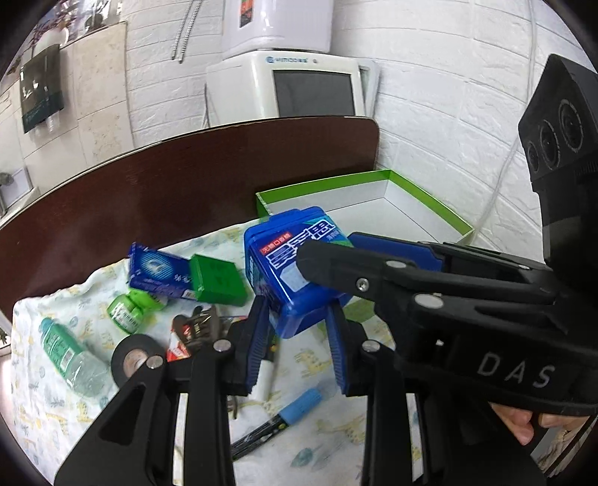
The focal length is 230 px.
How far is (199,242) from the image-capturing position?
1.014 ft

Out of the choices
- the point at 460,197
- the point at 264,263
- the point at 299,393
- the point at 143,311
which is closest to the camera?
the point at 264,263

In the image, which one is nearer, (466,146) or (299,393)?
(299,393)

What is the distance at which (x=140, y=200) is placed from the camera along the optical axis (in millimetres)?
234

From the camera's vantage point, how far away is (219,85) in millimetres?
408

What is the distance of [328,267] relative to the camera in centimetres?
8.2

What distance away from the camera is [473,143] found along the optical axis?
0.244 metres

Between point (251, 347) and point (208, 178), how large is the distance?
0.250 meters

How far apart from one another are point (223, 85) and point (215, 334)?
18.73 inches

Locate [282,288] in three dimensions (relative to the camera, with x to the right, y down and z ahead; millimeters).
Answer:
(-7, 19, 99)

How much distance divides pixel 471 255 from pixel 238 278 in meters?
0.239

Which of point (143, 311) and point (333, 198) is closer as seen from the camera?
point (143, 311)

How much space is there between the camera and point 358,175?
0.381m

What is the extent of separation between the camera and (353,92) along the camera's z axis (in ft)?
1.145

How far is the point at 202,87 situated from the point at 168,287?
0.694 metres

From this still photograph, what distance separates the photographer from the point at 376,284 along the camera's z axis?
68 mm

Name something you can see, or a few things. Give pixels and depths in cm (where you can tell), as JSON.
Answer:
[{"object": "black tape roll", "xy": [135, 359], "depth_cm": 17.7}, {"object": "giraffe-print cloth", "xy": [45, 403]}, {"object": "plastic bottle", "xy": [71, 354]}, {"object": "small green box", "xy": [219, 279], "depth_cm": 23.9}]

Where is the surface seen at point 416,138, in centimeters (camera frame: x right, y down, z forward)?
(20.7, -18.7, 33.3)
